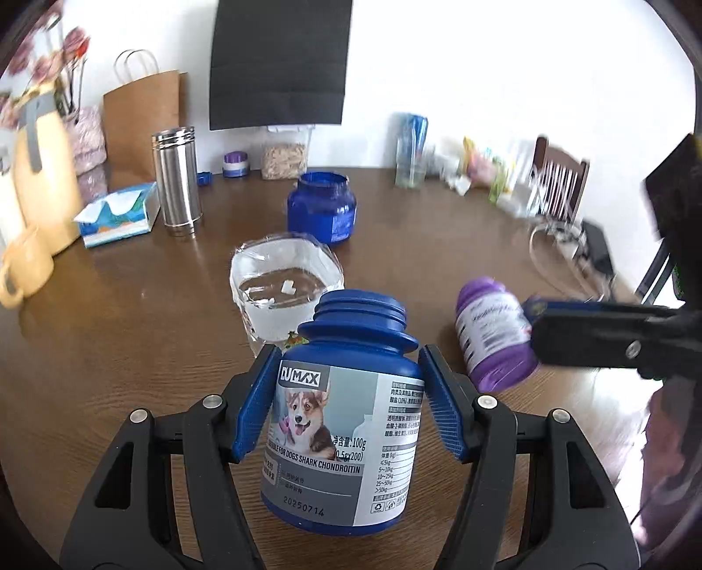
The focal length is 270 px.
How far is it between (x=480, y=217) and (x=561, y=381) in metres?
0.38

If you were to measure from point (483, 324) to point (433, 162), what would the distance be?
2.076 feet

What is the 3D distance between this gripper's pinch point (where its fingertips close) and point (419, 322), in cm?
14.6

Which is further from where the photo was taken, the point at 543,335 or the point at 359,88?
the point at 359,88

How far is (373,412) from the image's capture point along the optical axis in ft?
0.26

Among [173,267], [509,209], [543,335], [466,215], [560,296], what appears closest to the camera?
[543,335]

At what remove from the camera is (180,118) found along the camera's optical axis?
40.1 centimetres

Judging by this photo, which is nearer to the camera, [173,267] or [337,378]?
[337,378]

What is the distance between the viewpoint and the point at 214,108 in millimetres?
369

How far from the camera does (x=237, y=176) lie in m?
0.52

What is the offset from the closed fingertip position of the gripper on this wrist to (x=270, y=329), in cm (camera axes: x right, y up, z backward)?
(-4.3, 0.7, -1.0)

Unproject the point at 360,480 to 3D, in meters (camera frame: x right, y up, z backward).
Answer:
(0.004, -0.066, -0.070)

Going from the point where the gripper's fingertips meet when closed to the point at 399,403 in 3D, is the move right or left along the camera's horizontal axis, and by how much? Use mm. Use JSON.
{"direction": "right", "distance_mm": 18}

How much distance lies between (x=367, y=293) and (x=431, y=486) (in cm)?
14.6

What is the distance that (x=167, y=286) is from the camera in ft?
0.82

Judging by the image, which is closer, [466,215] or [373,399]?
[373,399]

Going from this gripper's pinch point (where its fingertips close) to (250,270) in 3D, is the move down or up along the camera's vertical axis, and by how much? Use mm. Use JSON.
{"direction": "up", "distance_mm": 40}

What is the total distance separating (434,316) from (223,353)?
20.4cm

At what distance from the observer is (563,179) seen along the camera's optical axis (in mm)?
740

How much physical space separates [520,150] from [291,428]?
1.05 m

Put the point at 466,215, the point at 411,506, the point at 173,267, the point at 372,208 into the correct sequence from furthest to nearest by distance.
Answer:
the point at 466,215 > the point at 372,208 > the point at 173,267 > the point at 411,506

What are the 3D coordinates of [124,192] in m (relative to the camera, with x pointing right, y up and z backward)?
(-0.362, 0.140, -0.307)

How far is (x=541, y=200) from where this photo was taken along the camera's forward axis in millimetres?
529

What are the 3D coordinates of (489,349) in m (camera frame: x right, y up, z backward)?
(0.103, -0.051, -0.173)

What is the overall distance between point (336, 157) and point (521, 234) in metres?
0.47

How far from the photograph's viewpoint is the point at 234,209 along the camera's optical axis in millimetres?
400

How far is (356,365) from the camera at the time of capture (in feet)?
0.28
